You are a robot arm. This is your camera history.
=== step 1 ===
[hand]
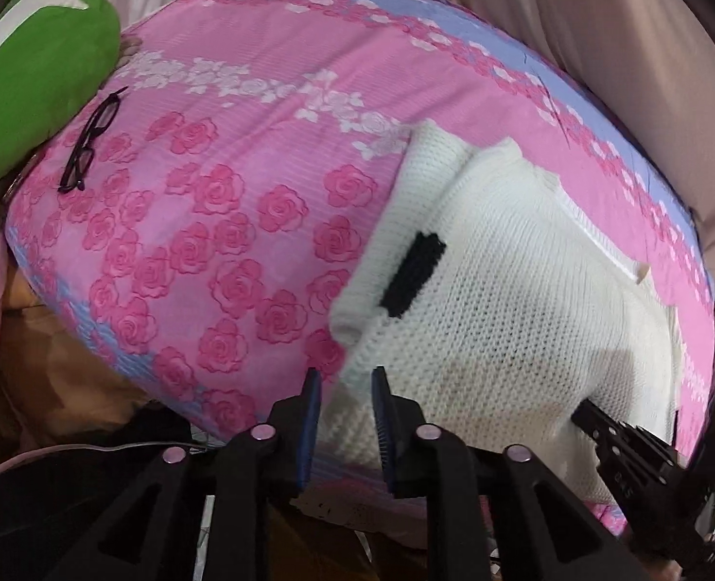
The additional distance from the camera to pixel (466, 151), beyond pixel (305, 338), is 1.6 in.
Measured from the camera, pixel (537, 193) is 8.5 in away.
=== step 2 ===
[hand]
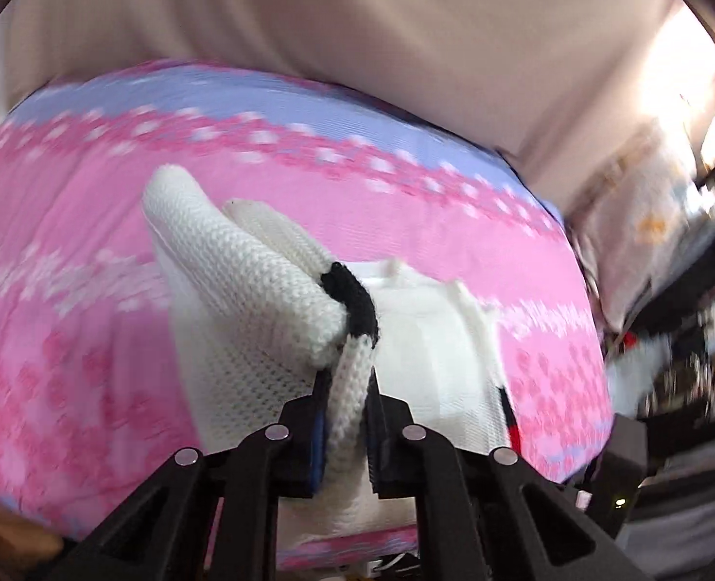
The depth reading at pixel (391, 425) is 3.2 in.
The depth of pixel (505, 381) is 12.1 in.
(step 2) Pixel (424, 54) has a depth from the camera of 16.4 in.
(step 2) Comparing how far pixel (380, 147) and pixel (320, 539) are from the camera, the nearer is pixel (320, 539).
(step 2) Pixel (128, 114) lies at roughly 12.4 in from the camera.
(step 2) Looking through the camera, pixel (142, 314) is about 8.8 in away.
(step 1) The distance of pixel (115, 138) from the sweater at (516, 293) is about 13.6 in.
